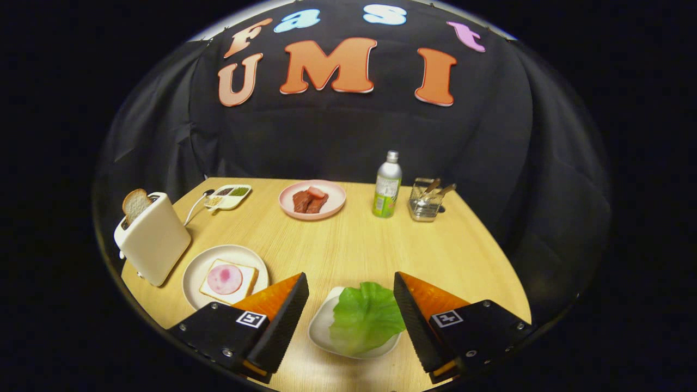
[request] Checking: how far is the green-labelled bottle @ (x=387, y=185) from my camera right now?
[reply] 42.1 centimeters.
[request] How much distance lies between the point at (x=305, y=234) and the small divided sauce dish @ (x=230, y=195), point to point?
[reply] 36.6 centimeters.
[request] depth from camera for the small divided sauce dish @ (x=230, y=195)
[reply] 53.3 centimeters.
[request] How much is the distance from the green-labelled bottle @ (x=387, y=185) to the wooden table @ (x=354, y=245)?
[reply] 17.9 centimeters.
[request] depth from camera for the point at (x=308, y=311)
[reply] 24.0 centimeters.
